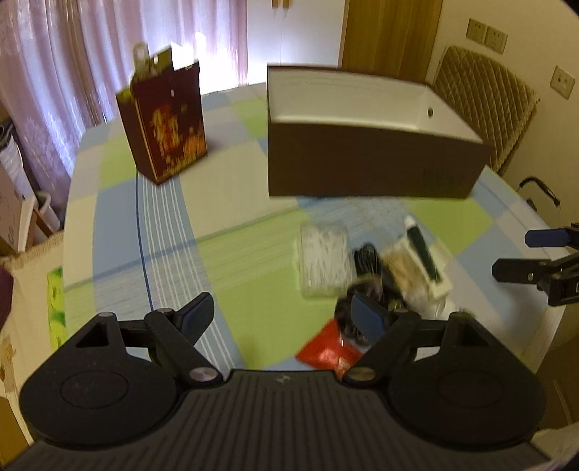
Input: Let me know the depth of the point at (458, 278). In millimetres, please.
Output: Close to 293 millimetres.
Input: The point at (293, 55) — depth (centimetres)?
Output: Close to 92.9 centimetres.
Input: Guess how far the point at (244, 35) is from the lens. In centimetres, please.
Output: It's roughly 117.3 centimetres from the lens.
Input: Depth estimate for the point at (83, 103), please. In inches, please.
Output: Somewhere near 38.1 inches.
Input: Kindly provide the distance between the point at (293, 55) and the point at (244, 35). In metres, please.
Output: Around 0.495 metres.
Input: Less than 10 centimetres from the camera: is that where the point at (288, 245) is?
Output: No
